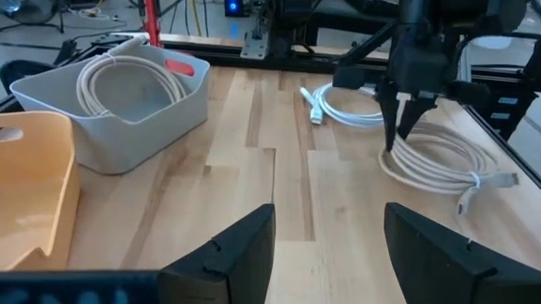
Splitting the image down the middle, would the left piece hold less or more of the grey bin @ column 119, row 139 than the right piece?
More
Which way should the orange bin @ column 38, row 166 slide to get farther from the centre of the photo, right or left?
Left
